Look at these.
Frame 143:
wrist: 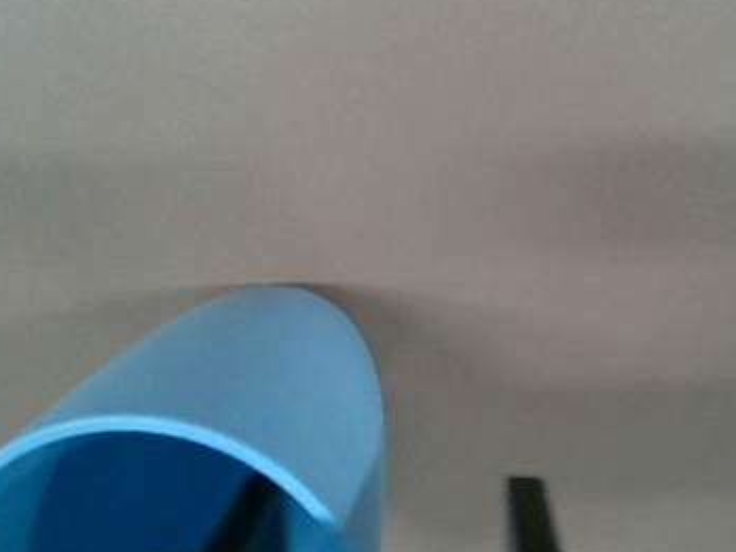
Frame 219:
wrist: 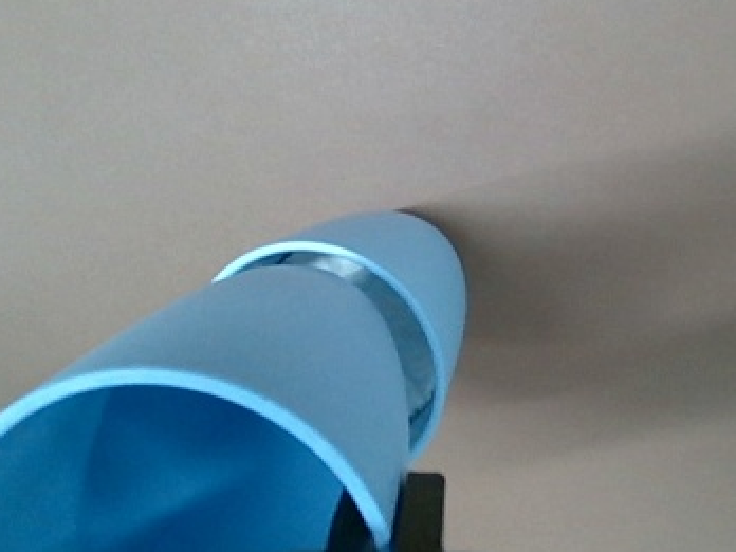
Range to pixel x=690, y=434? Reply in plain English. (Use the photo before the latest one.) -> The distance between the lens and pixel x=690, y=434 is 240 millimetres.
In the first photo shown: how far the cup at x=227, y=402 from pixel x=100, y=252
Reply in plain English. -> Taking depth into account, the cup at x=227, y=402 and pixel x=100, y=252 are 111 millimetres apart.
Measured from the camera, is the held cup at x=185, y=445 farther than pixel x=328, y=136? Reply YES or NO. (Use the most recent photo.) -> NO.
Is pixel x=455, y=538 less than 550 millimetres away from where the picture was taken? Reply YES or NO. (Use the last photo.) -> YES.
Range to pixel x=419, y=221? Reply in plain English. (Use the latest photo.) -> Seen from the camera, pixel x=419, y=221 lies at a depth of 325 millimetres.
